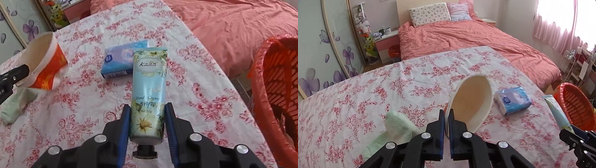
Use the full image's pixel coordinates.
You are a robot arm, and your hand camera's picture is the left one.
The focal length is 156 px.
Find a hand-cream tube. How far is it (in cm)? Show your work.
Position in the image: (148, 93)
Edges: (131, 102), (165, 103)
Size in the image = sqrt((165 - 131)^2 + (103 - 102)^2) = 34 px
Physical size ≈ 2.7 cm
Depth = focal length * physical size / size in the image = 156 * 2.7 / 34 = 12.4 cm
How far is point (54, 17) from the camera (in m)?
1.85
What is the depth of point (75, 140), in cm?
17.0
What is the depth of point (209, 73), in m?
0.20
